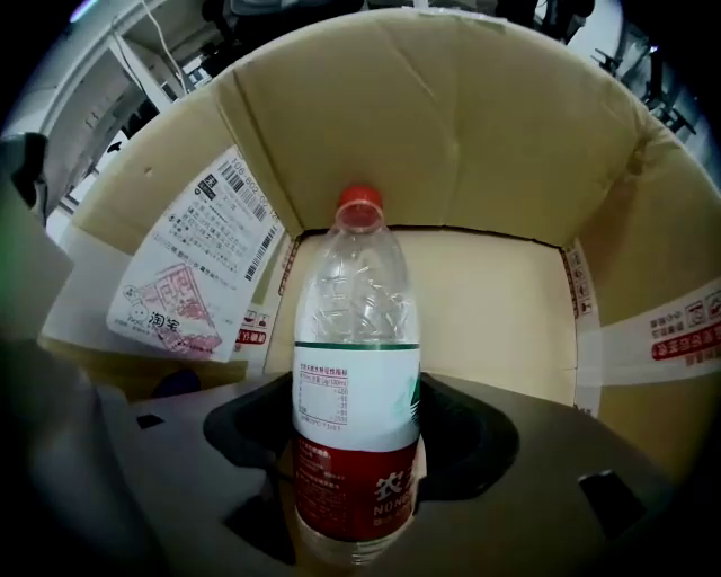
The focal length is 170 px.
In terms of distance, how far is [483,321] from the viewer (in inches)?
4.19

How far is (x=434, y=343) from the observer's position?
10.9 centimetres

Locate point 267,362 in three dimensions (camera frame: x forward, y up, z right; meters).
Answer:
(0.123, -0.057, -0.073)

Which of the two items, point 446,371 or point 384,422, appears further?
point 446,371

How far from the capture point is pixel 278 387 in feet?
0.206

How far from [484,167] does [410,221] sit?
0.066 metres

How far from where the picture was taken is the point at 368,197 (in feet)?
0.314

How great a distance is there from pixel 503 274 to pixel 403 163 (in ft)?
0.369

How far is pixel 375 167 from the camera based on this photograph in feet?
0.306

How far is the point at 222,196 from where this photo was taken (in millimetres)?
73

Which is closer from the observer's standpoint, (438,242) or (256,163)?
(256,163)

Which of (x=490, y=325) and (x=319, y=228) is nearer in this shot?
(x=490, y=325)

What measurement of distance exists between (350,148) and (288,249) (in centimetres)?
9.2

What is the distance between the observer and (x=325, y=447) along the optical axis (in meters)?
0.052

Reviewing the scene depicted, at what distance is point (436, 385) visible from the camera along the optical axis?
0.063 m

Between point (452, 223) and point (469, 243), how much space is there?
0.075 feet

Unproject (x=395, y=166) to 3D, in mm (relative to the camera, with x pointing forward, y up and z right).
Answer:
(91, 78, 24)
